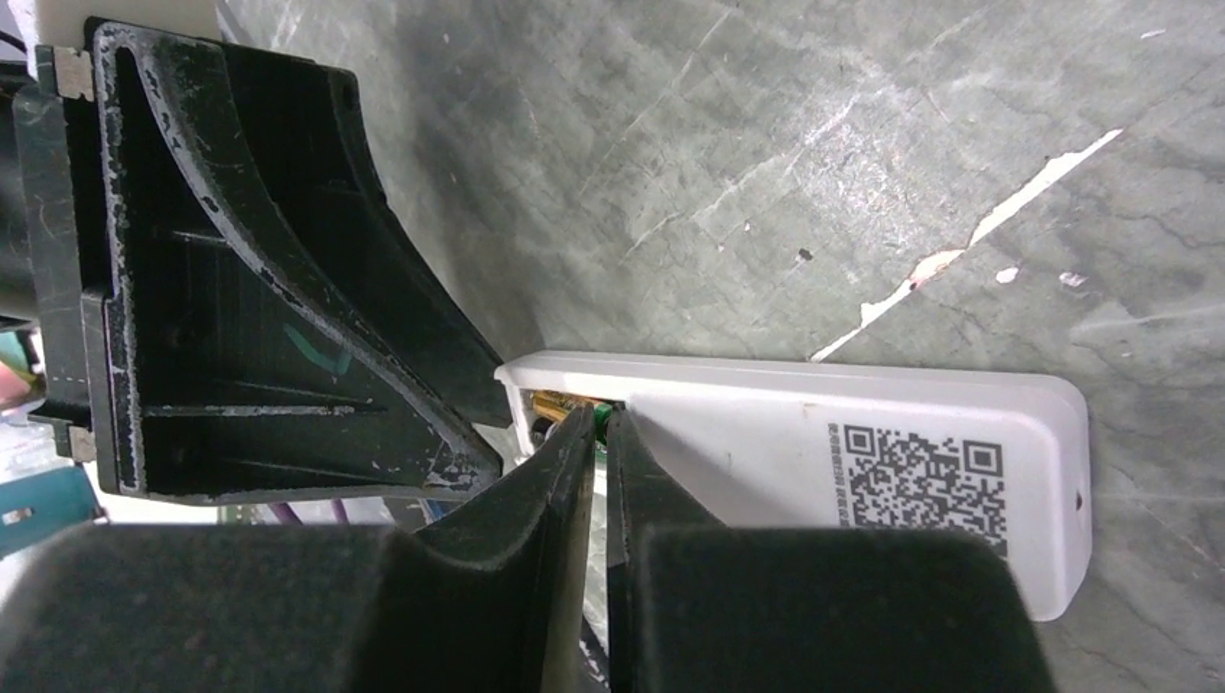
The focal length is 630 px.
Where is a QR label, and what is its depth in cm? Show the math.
Pixel: (916, 482)
Endpoints: (835, 478), (1004, 500)
Size in the image = sqrt((1004 - 835)**2 + (500 - 478)**2) = 170 px
Real size ~ 2.7 cm
Distance = focal length * real size / size in the image = 630 * 2.7 / 170 = 10.0 cm
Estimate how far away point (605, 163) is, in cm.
16.4
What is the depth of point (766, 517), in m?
0.131
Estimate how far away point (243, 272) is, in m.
0.139
